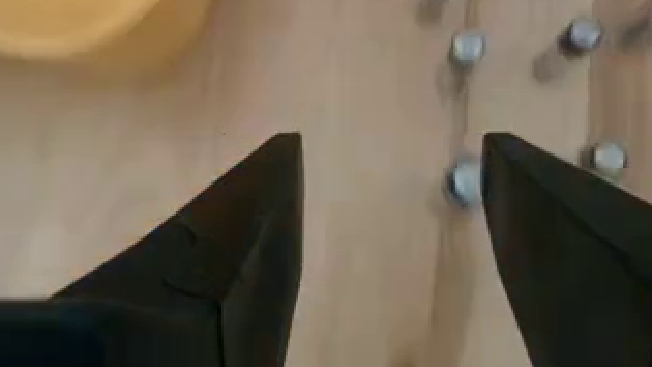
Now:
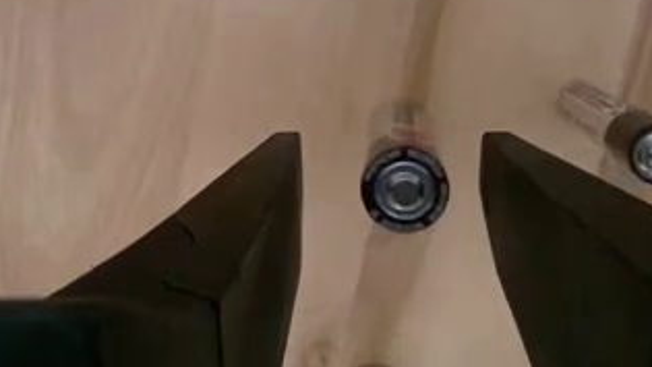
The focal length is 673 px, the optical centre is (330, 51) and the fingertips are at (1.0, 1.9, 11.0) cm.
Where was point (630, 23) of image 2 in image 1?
[584, 117]
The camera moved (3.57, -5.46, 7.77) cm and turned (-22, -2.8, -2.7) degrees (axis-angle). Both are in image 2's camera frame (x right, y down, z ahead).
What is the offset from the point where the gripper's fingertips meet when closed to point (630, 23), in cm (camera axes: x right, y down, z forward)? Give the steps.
Match in image 1: (584, 117)
Lens distortion: small
With the camera's turn undone = (584, 117) rotated by (22, 2.8, 2.7) degrees = (635, -135)
Shift in y = -135 - 23 = -158 px
Pixels from centre = -135 - 51 = -186 px
Depth = (focal length × move down - pixels from centre × move ahead) / shift = (673 × (-5.46) - (-186) × 7.77) / (-158) = (-3674.58 - (-1445.22)) / (-158) = -2229.36 / (-158) = 14.1 cm
Right of the camera = (x - centre x) × depth / focal length = (630 - 330) × 14.1 / 673 = 6.3 cm
Down from the camera = (y - centre y) × depth / focal length = (23 - 51) × 14.1 / 673 = -0.6 cm
From the fingertips = (right, down, depth) - fingertips = (6.3, -0.6, 14.1) - (1.0, 1.9, 11.0) = (5.3, -2.5, 3.1) cm
Between the fingers? no
